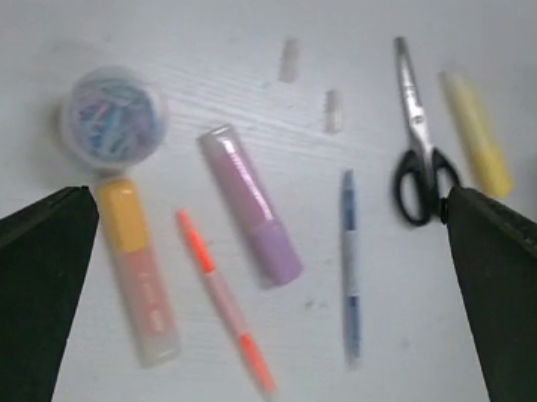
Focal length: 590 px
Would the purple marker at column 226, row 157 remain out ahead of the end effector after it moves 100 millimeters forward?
Yes

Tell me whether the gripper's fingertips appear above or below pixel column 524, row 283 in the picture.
Above

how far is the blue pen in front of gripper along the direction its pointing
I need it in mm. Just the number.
113

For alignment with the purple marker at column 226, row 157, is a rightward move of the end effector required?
No

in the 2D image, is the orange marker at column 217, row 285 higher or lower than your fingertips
Lower

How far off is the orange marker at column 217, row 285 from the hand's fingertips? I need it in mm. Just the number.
263

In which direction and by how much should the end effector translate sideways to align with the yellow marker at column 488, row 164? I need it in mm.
172 right

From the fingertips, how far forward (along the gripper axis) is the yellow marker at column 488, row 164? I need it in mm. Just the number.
212

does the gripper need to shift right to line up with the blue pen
Yes

